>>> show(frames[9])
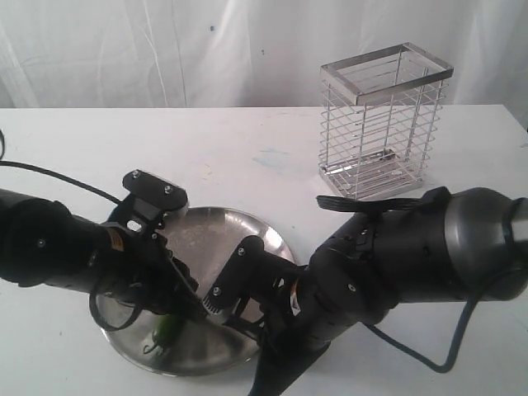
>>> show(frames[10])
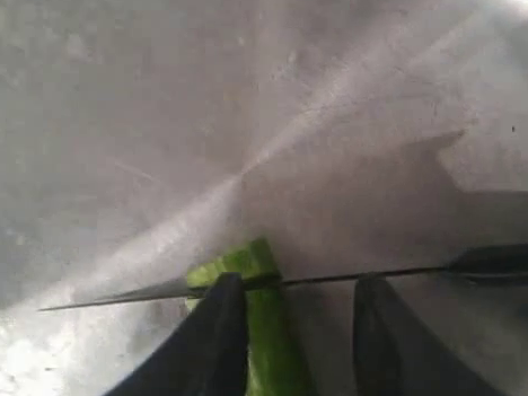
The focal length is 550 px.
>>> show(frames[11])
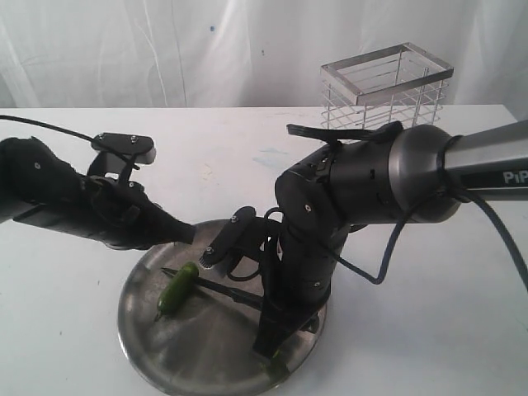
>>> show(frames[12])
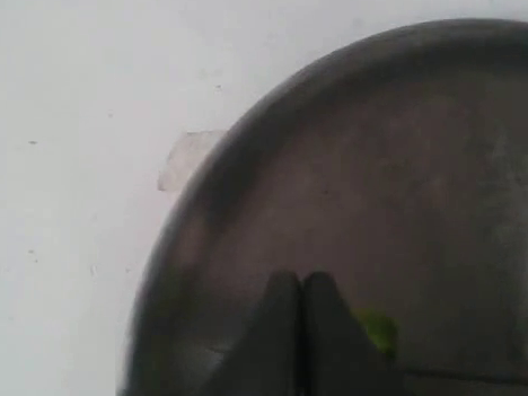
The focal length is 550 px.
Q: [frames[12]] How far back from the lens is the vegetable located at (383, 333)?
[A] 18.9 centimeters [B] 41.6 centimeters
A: [A]
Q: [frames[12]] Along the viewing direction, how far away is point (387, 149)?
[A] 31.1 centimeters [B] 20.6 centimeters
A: [B]
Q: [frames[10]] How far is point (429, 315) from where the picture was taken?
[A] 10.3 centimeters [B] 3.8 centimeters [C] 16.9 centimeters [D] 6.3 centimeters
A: [C]
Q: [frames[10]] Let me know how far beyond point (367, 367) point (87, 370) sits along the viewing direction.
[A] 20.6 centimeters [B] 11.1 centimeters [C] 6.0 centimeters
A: [C]
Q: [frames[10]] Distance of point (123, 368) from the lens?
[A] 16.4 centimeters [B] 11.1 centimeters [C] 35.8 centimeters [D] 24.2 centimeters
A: [A]
